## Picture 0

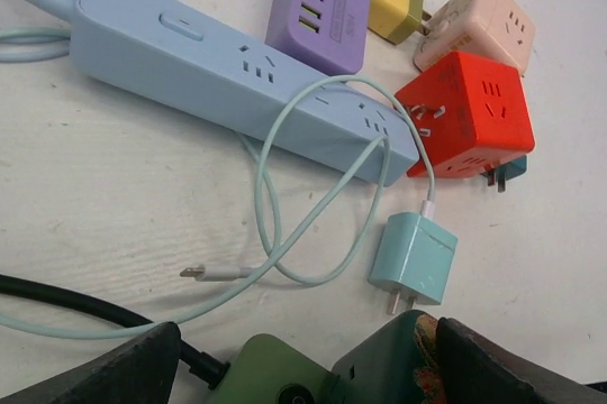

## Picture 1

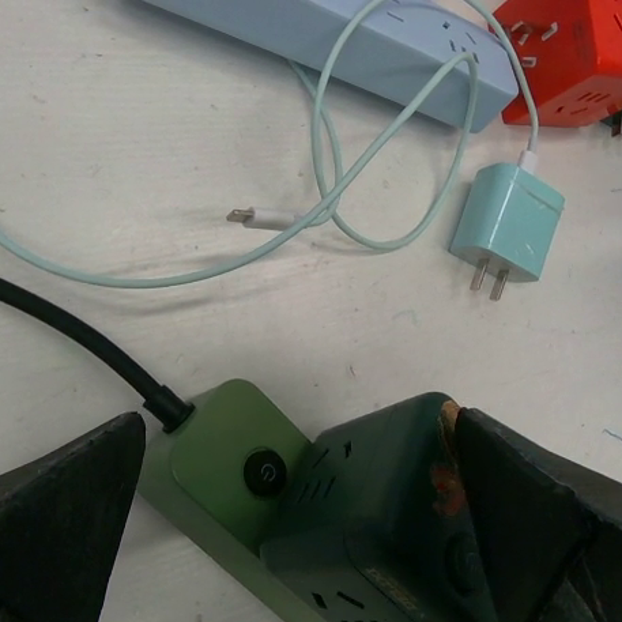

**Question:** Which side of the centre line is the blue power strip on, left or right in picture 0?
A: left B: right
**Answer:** A: left

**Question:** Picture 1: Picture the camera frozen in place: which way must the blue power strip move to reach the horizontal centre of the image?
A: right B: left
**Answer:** B: left

